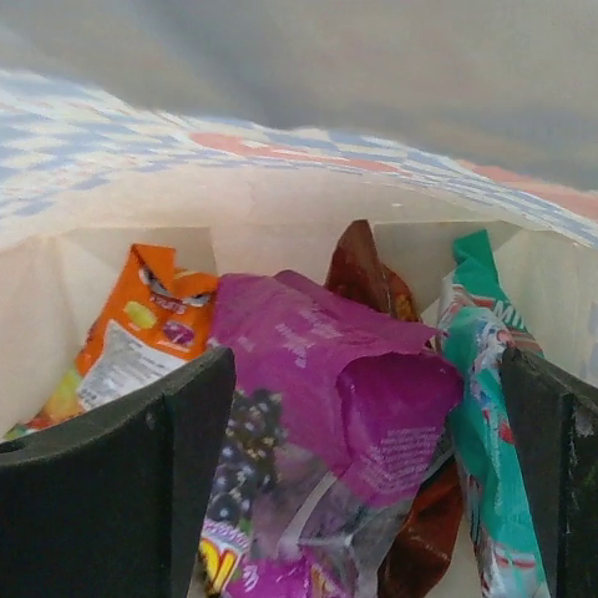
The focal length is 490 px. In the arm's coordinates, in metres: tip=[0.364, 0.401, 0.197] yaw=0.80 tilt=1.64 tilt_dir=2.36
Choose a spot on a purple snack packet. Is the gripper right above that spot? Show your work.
Purple snack packet: at (344, 401)
Spot straight below the gripper: (377, 462)
Offset right in the image: about -0.012 m
Offset up in the image: about 0.017 m
Image right, in the arm's axes = (cos(yaw), sin(yaw)) = (cos(0.80), sin(0.80)) = (0.697, 0.717)
Image up, in the arm's axes = (-sin(yaw), cos(yaw)) = (-0.717, 0.697)
Move = offset right * image right + offset up * image up = -0.012 * (0.697, 0.717) + 0.017 * (-0.717, 0.697) = (-0.021, 0.003) m
Goal = tip + move = (0.364, 0.401) + (-0.021, 0.003) = (0.343, 0.404) m
Length of the move = sqrt((-0.021)^2 + 0.003^2) = 0.021 m
Lined up (within 0.02 m)? 0.021 >= 0.02, so no
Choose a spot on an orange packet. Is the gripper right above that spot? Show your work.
Orange packet: at (151, 329)
Spot straight below the gripper: (377, 462)
Offset right in the image: about -0.118 m
Offset up in the image: about 0.076 m
Image right, in the arm's axes = (cos(yaw), sin(yaw)) = (cos(0.80), sin(0.80)) = (0.697, 0.717)
Image up, in the arm's axes = (-sin(yaw), cos(yaw)) = (-0.717, 0.697)
Move = offset right * image right + offset up * image up = -0.118 * (0.697, 0.717) + 0.076 * (-0.717, 0.697) = (-0.137, -0.032) m
Goal = tip + move = (0.364, 0.401) + (-0.137, -0.032) = (0.227, 0.369) m
Length of the move = sqrt((-0.137)^2 + (-0.032)^2) = 0.141 m
Lined up (within 0.02 m)? 0.141 >= 0.02, so no
